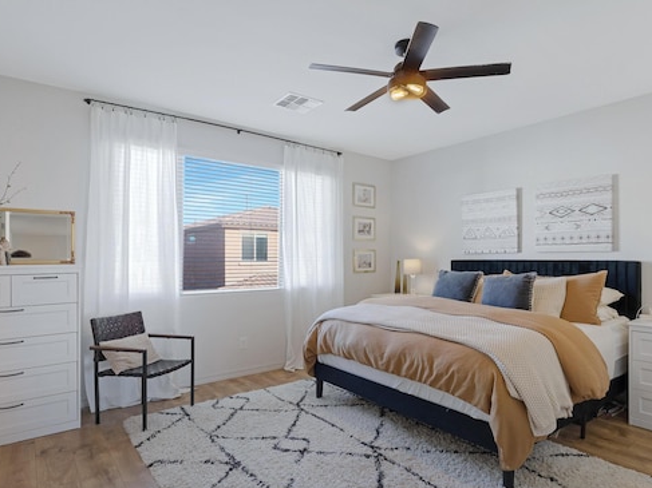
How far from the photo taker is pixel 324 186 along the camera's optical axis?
510cm

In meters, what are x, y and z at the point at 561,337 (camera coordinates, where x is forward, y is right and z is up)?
(2.41, 1.51, -0.60)

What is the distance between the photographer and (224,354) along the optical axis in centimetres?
443

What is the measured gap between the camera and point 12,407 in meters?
3.02

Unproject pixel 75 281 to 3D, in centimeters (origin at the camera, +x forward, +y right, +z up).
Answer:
(329, -190, -29)

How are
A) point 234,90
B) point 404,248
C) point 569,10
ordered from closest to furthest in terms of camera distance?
point 569,10 → point 234,90 → point 404,248

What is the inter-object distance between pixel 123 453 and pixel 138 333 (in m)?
1.10

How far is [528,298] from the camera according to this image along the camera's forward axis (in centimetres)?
326

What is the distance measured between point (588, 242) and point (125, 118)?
14.6ft

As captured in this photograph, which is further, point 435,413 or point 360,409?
point 360,409

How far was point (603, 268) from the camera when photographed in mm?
3479

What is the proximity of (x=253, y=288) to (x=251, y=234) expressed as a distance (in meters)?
0.62

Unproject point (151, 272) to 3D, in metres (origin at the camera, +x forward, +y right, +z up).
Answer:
(3.96, -1.62, -0.27)

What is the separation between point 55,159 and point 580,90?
14.6ft

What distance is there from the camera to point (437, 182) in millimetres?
5190

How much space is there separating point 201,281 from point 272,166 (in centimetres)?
153

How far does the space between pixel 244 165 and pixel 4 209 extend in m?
2.13

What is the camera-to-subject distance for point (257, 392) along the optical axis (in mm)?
3882

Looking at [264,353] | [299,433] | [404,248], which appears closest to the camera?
[299,433]

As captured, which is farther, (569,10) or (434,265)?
(434,265)

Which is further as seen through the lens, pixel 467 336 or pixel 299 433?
pixel 299 433

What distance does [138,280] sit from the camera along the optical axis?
12.8 feet

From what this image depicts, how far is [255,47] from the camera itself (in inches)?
111
